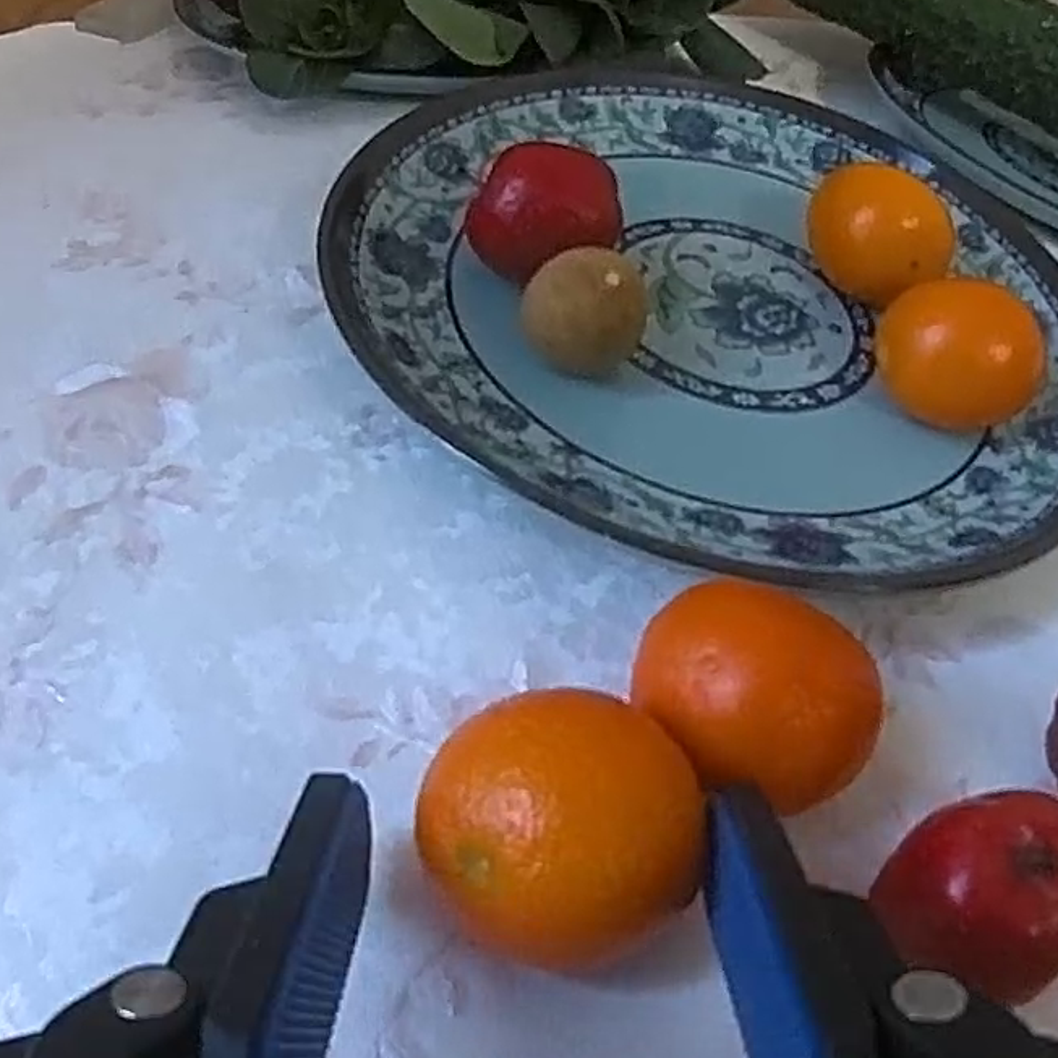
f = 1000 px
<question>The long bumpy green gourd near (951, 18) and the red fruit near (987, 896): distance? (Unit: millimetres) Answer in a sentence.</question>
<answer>The vector from the long bumpy green gourd near (951, 18) to the red fruit near (987, 896) has a length of 284 millimetres.</answer>
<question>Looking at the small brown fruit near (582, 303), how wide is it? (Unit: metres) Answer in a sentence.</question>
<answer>The width across the small brown fruit near (582, 303) works out to 0.023 metres.</answer>
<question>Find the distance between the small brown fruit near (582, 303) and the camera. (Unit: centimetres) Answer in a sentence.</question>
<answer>The camera is separated from the small brown fruit near (582, 303) by 17.5 centimetres.</answer>
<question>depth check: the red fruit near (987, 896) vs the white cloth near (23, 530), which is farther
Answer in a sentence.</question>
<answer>Measured from the camera, the farther of the red fruit near (987, 896) and the white cloth near (23, 530) is the white cloth.</answer>
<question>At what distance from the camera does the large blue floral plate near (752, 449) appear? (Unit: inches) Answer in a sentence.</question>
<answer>The z-distance from the camera to the large blue floral plate near (752, 449) is 7.2 inches.</answer>
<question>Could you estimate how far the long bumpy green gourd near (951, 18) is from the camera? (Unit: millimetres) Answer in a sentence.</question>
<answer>The estimated depth of the long bumpy green gourd near (951, 18) from the camera is 271 millimetres.</answer>
